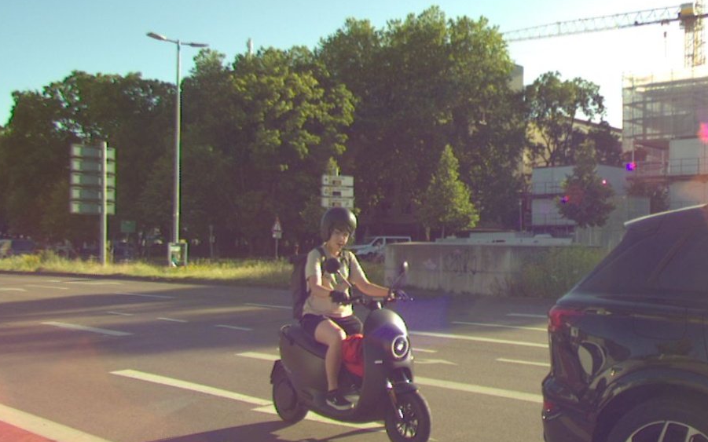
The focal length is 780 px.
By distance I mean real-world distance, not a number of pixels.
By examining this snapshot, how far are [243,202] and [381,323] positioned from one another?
58.0 metres

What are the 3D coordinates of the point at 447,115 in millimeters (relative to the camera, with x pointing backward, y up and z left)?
(-79248, 10434, -9610)

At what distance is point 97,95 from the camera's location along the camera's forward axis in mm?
79477

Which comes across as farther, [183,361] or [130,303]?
[130,303]

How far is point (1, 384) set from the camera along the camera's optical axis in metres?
8.77

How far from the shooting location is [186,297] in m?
20.8

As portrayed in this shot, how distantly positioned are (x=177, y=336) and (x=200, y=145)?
179 feet

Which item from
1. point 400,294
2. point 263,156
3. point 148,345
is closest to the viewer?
point 400,294

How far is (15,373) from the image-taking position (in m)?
9.51

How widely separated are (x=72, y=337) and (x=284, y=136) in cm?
5111

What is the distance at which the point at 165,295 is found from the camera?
21481 mm

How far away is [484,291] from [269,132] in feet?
167

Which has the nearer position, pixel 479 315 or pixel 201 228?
pixel 479 315

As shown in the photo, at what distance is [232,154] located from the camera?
214ft

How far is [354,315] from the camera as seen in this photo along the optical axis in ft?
19.5

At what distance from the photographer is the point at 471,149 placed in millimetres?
78509

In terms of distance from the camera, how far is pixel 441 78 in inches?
3082

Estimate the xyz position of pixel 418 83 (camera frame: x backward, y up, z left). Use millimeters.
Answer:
(-79091, 13504, -6615)

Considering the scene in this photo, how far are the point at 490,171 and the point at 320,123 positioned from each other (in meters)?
20.3

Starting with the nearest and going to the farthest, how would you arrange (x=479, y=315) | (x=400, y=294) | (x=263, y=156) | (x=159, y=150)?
(x=400, y=294)
(x=479, y=315)
(x=263, y=156)
(x=159, y=150)

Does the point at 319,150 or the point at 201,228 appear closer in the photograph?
the point at 319,150

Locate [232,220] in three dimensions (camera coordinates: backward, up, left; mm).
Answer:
(-67405, 35, 9683)

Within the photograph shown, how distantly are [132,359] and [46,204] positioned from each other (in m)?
80.8
